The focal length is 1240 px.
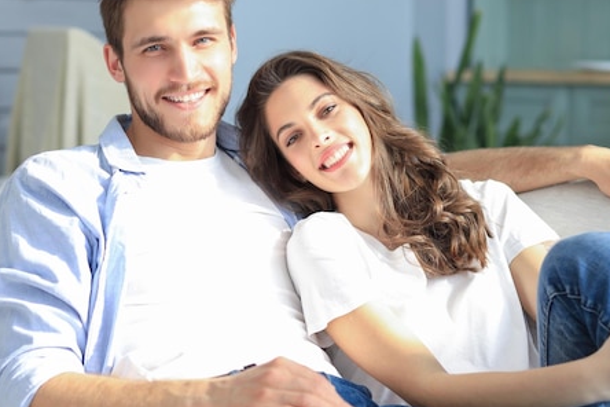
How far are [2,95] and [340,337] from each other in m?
3.11

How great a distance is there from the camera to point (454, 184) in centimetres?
215

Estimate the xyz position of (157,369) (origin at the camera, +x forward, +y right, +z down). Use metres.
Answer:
(1.88, -0.22, 0.25)

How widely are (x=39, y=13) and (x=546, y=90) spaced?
2.36m

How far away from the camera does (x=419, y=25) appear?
591 cm

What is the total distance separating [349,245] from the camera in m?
2.00

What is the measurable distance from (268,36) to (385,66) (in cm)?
78

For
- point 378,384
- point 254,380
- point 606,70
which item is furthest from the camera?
point 606,70

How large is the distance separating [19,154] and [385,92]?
2439mm

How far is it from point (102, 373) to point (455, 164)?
86 centimetres

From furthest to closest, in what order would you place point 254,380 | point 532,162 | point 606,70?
1. point 606,70
2. point 532,162
3. point 254,380

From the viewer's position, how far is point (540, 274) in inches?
72.9

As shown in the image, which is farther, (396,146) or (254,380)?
(396,146)

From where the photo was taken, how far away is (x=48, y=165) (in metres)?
2.01

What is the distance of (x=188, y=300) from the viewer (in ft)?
6.48

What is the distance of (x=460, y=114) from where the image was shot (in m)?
5.43

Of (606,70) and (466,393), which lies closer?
(466,393)

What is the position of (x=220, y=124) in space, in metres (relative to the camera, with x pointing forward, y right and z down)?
(2.33, -0.16, -0.15)

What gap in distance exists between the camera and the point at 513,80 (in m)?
5.80

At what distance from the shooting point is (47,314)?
5.97ft

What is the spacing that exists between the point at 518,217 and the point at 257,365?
1.90ft

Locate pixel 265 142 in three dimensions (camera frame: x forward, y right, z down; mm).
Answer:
(2212, -70, -109)

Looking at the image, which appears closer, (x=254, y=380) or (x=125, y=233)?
(x=254, y=380)
